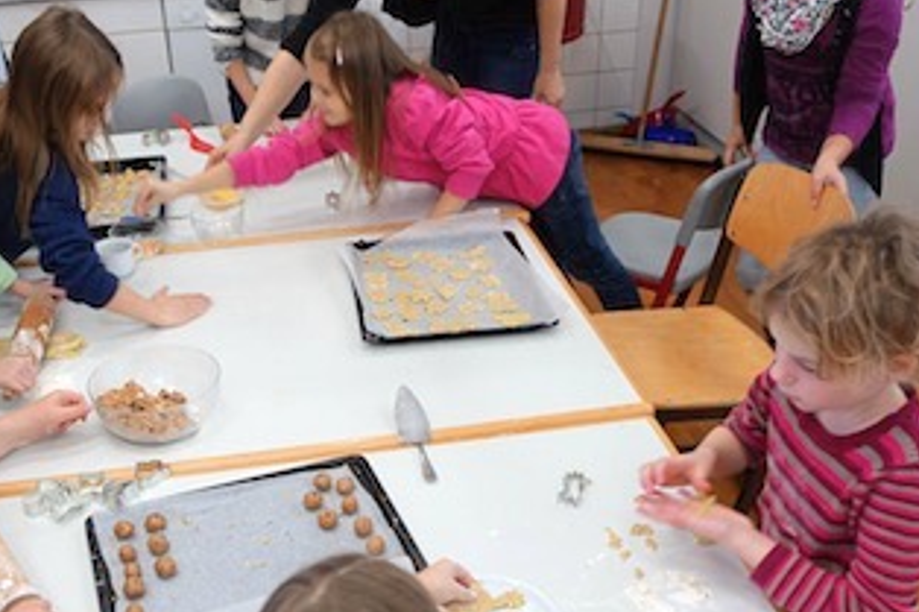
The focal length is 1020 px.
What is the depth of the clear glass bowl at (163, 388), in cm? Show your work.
Opposite edges: (87, 394), (218, 394)
Actual size ≈ 19.3 cm
Size in pixels = 218 - 87 = 131 px
Depth = focal length * actual size / size in pixels = 1020 * 19.3 / 131 = 150.3 cm
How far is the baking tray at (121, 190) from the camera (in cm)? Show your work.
Opposite edges: (132, 157), (132, 234)
Actual size ≈ 16.0 cm
Size in pixels = 234 - 157 = 77 px
Depth = focal length * actual size / size in pixels = 1020 * 16.0 / 77 = 211.9 cm
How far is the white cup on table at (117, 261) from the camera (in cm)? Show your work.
Opposite edges: (96, 249), (138, 249)
Actual size ≈ 7.8 cm
Size in pixels = 138 - 96 = 42 px
Depth = focal length * actual size / size in pixels = 1020 * 7.8 / 42 = 189.4 cm
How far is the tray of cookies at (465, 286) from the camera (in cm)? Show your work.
Opposite edges: (352, 294), (536, 278)
Actual size ≈ 31.5 cm
Size in pixels = sqrt((536 - 352)^2 + (294 - 278)^2) = 185 px
Depth = focal length * actual size / size in pixels = 1020 * 31.5 / 185 = 173.7 cm
